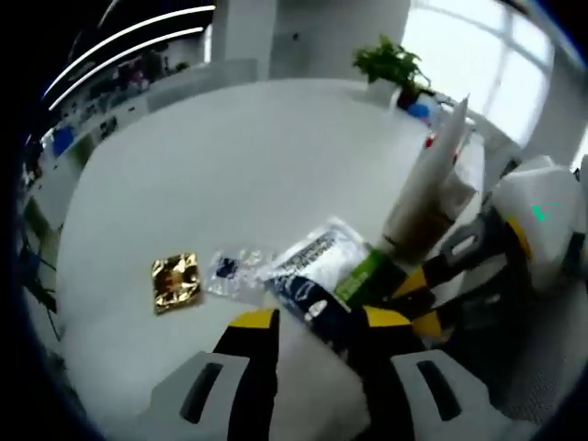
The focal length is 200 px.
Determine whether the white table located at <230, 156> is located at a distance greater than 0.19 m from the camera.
yes
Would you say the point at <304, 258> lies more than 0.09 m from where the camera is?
yes
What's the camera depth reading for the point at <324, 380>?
approximately 0.126 m
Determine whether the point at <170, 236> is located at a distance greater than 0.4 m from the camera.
no
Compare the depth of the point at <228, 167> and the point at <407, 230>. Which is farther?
the point at <228, 167>
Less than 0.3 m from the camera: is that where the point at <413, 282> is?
yes
